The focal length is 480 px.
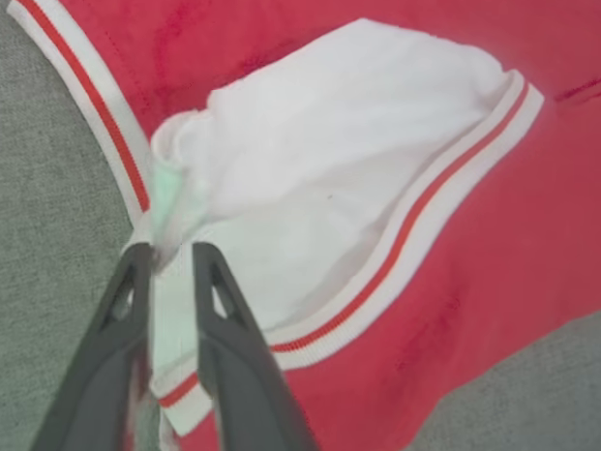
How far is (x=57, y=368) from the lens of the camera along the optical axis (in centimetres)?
14.1

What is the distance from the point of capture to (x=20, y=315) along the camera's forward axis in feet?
0.447

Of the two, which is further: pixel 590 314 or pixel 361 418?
pixel 590 314

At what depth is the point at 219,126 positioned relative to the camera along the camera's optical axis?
0.138m

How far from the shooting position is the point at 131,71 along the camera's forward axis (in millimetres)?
143

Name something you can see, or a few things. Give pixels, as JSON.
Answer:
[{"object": "white shoulder strap", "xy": [169, 307]}]

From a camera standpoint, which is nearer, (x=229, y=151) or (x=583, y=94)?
(x=229, y=151)

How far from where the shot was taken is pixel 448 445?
0.206m

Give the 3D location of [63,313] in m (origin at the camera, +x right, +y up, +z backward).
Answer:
(-0.074, -0.029, -0.141)

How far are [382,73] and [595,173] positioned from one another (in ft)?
0.346

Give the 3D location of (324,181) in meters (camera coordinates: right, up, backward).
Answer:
(0.007, 0.014, -0.155)

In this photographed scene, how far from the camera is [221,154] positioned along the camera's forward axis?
138mm

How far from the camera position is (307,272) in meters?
0.151

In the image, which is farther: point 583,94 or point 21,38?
point 583,94

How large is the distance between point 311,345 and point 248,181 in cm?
5.2

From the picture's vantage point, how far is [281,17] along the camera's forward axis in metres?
0.168

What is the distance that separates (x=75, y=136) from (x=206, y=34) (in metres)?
0.057

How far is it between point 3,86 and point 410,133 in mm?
136
